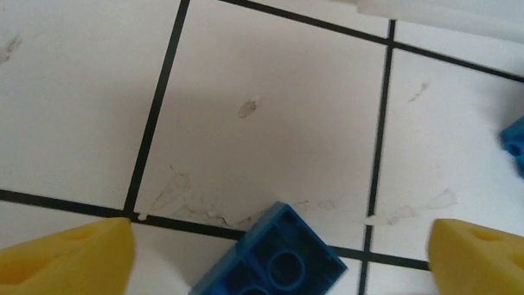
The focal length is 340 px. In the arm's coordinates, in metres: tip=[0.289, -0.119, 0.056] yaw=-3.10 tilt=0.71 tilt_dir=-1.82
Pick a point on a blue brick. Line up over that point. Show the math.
Blue brick: at (264, 274)
Going straight down, the gripper lands at: (260, 224)
Gap right in the picture ≈ 0.000 m
Gap up in the picture ≈ -0.015 m
Picture right, in the arm's axes = (cos(yaw), sin(yaw)) = (cos(-3.10), sin(-3.10)) = (-0.999, -0.042)
Picture up, in the arm's axes = (-sin(yaw), cos(yaw)) = (0.042, -0.999)
Move = gap right · picture right + gap up · picture up = 0.000 · (-0.999, -0.042) + (-0.015) · (0.042, -0.999) = (-0.001, 0.015) m
Target = tip + move = (0.289, -0.119) + (-0.001, 0.015) = (0.288, -0.104) m
Length of the move = √((-0.001)² + 0.015²) = 0.015 m
Lined up already (within 0.02 m)? 0.015 < 0.02, so yes
